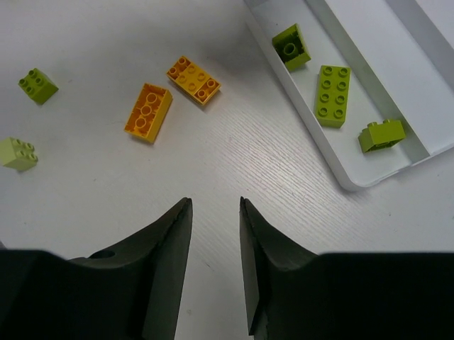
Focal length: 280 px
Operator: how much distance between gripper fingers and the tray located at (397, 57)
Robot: It measures 302mm.
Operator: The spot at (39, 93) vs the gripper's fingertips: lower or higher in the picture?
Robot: In the picture, the spot at (39, 93) appears higher than the gripper's fingertips.
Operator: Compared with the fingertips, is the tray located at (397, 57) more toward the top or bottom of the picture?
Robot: The tray located at (397, 57) is nearer the top of the picture than the fingertips.
